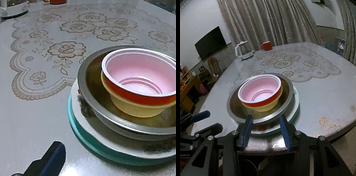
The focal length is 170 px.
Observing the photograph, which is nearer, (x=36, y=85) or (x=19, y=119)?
(x=19, y=119)

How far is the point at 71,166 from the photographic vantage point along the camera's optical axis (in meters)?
0.190

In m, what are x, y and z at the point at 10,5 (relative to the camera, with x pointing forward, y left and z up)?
(0.586, 0.337, 0.334)

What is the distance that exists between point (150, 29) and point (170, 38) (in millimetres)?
81

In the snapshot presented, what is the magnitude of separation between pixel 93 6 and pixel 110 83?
64.0 cm

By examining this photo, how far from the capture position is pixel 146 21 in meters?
0.586

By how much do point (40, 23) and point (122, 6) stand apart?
429mm

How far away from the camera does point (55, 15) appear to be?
0.603m

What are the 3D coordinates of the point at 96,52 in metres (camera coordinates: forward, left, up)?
(0.255, -0.012, 0.053)

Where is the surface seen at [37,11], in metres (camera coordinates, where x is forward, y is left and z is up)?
(0.663, 0.233, 0.327)

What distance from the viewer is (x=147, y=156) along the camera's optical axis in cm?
15.5

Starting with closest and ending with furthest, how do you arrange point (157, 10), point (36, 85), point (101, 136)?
point (101, 136) < point (36, 85) < point (157, 10)

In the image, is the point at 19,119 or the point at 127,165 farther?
the point at 19,119

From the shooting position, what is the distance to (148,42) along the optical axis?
442mm

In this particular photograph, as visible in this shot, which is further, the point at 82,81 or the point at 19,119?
the point at 19,119

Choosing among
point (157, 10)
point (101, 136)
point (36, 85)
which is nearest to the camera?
point (101, 136)

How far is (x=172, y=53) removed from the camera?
0.403 m

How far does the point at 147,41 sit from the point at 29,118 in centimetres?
37.4

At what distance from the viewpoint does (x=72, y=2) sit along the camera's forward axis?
76.8cm

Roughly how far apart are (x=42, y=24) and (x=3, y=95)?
34.2 centimetres

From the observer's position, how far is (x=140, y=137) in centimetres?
17.1

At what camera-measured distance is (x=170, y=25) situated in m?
0.589

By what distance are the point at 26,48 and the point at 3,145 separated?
0.270 m
